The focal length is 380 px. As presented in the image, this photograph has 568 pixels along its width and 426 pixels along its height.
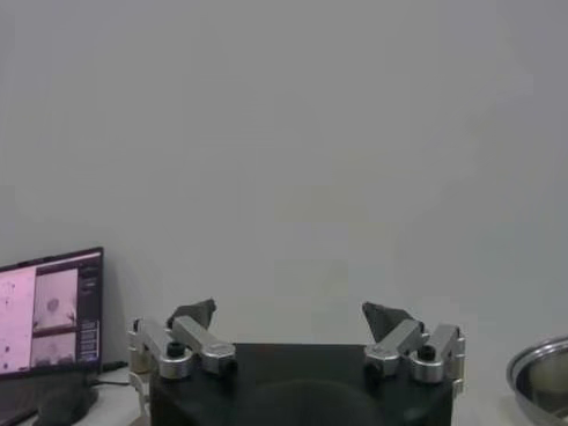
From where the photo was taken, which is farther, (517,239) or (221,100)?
(221,100)

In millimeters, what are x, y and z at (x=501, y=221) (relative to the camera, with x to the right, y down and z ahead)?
(356, 14, 626)

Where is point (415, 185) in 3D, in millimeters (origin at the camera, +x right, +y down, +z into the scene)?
(229, -47, 666)

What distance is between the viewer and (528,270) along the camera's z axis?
0.613 m

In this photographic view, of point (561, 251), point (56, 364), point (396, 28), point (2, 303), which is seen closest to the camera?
point (561, 251)

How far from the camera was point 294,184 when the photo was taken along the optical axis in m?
0.729

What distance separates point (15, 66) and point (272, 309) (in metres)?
0.868

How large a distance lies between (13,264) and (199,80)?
2.126 feet

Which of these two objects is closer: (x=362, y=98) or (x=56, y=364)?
(x=362, y=98)

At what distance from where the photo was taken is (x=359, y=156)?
0.695 m

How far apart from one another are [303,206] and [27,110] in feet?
2.411

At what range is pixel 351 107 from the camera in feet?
2.307

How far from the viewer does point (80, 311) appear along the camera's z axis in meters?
0.791

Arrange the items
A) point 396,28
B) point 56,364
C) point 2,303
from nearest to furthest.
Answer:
point 396,28
point 56,364
point 2,303

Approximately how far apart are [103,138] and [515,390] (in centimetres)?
87.0

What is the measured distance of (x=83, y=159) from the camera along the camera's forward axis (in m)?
0.869

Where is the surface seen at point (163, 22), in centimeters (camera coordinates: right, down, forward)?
(-26.3, -41.5, 82.3)

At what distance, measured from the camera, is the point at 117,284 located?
83.0 centimetres

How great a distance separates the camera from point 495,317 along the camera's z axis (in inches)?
24.52

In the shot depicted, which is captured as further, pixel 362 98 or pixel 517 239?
pixel 362 98

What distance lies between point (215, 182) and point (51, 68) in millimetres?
523

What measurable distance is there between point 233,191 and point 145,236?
0.226 m

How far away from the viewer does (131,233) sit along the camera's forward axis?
827mm
